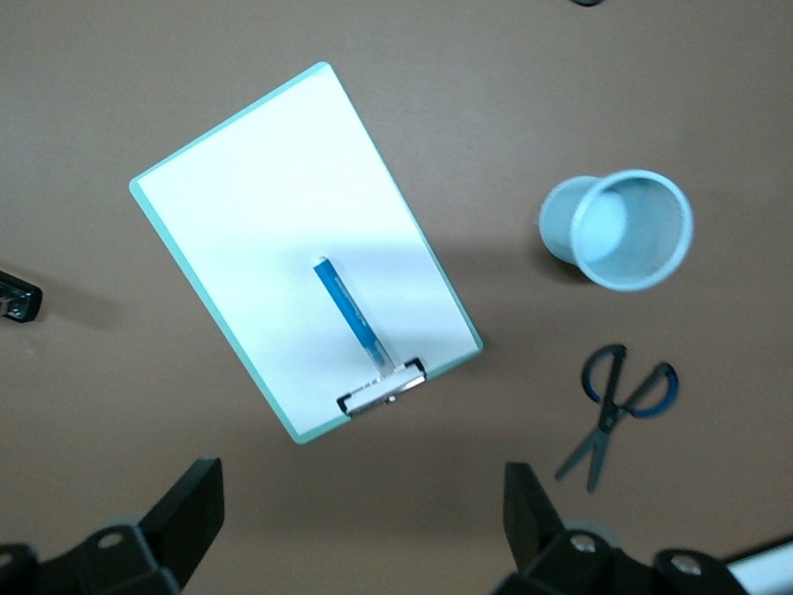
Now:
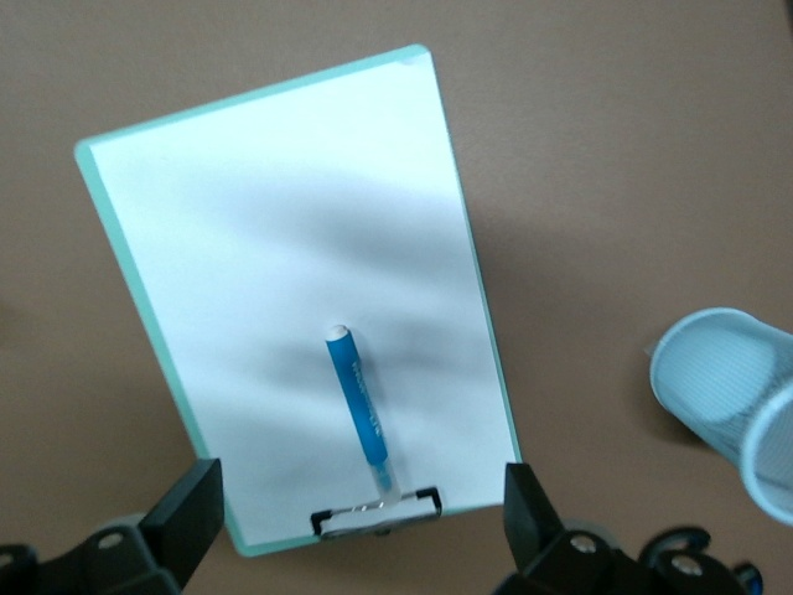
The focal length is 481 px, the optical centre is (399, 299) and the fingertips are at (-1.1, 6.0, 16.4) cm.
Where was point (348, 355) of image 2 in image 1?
[330, 273]
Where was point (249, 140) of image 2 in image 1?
[232, 152]
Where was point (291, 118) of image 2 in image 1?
[254, 130]
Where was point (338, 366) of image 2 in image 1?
[325, 282]
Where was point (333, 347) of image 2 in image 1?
[319, 270]
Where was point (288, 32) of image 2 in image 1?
[238, 77]
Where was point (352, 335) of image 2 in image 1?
[329, 260]
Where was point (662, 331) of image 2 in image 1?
[540, 205]
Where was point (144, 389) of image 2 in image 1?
[207, 338]
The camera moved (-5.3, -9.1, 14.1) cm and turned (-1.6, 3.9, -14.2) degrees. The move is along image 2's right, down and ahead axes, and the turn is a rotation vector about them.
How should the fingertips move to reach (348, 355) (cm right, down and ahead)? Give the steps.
In image 1: (330, 273)
Lens distortion: small
Without the rotation = (330, 273) rotated by (1.6, -3.9, 14.2) degrees = (307, 239)
Disparity in y = 239 - 355 = -116 px
Pixels from centre = 239 - 299 = -60 px
Depth = (focal length * move down - pixels from centre * move ahead) / disparity = (481 * (-9.1) - (-60) * 14.1) / (-116) = (-4377.1 - (-846)) / (-116) = -3531.1 / (-116) = 30.4 cm
Right of the camera = (x - centre x) * depth / focal length = (348 - 399) * 30.4 / 481 = -3.2 cm
Down from the camera = (y - centre y) * depth / focal length = (355 - 299) * 30.4 / 481 = 3.5 cm
Offset = (right, down, depth) - fingertips = (-3.2, 3.5, 30.4) - (-1.1, 6.0, 16.4) = (-2.1, -2.5, 14.0) cm
Between the fingers? no
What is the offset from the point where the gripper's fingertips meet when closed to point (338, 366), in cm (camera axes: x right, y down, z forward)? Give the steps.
In image 1: (325, 282)
Lens distortion: small
Without the rotation = (325, 282) rotated by (1.6, -3.9, 14.2) degrees = (299, 246)
Disparity in y = 246 - 366 = -120 px
Pixels from centre = 246 - 299 = -53 px
Depth = (focal length * move down - pixels from centre * move ahead) / disparity = (481 * (-9.1) - (-53) * 14.1) / (-120) = (-4377.1 - (-747.3)) / (-120) = -3629.8 / (-120) = 30.2 cm
Right of the camera = (x - centre x) * depth / focal length = (338 - 399) * 30.2 / 481 = -3.8 cm
Down from the camera = (y - centre y) * depth / focal length = (366 - 299) * 30.2 / 481 = 4.2 cm
Offset = (right, down, depth) - fingertips = (-3.8, 4.2, 30.2) - (-1.1, 6.0, 16.4) = (-2.7, -1.8, 13.8) cm
Between the fingers? no
